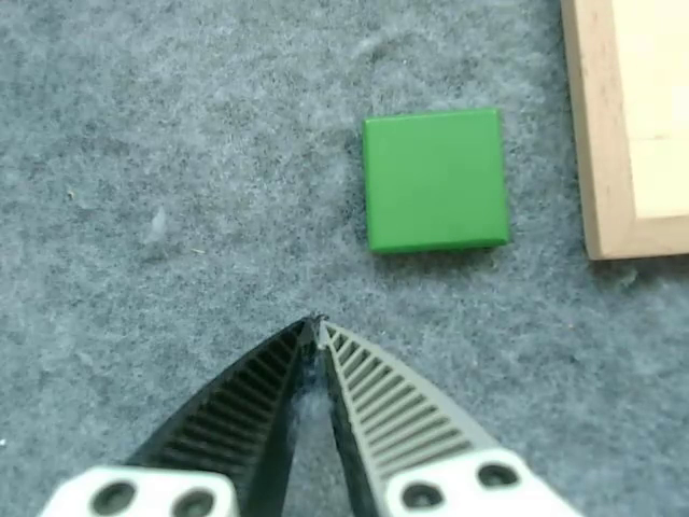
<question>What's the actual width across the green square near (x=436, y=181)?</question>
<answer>3.4 cm</answer>
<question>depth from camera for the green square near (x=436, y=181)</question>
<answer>12.2 cm</answer>
